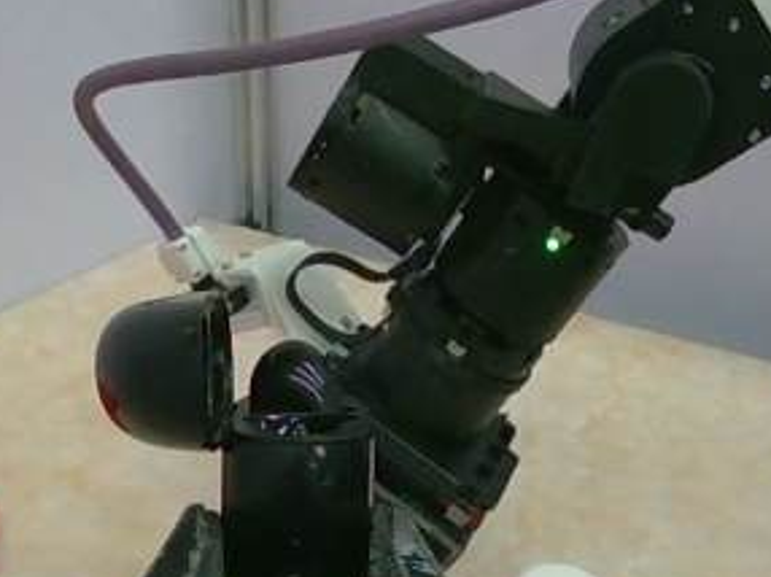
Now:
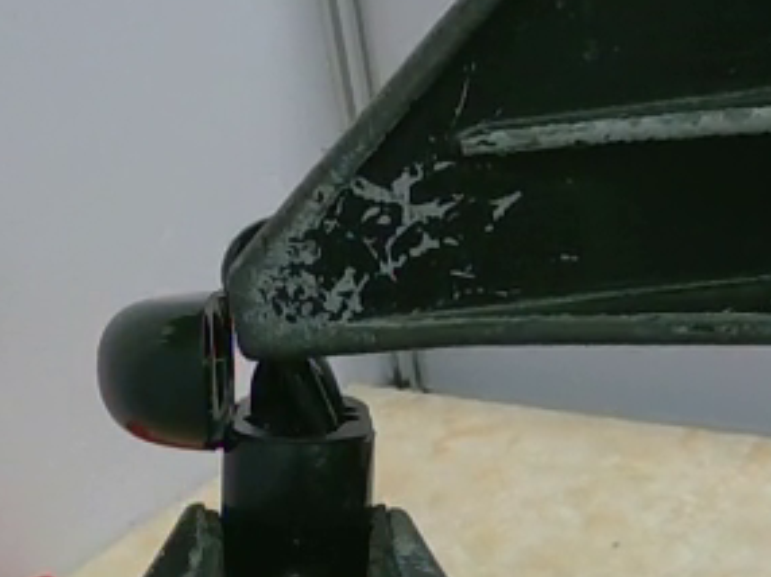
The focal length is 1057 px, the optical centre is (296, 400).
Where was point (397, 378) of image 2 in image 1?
[250, 218]
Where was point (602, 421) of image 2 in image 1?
hidden
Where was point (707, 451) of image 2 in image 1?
hidden
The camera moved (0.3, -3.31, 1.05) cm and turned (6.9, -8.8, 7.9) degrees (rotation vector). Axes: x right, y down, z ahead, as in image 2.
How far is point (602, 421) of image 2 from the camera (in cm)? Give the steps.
Same point in image 1: hidden, so can't triangulate
Depth ≈ 83.6 cm
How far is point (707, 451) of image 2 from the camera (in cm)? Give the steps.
Same point in image 1: hidden, so can't triangulate
Depth ≈ 75.8 cm
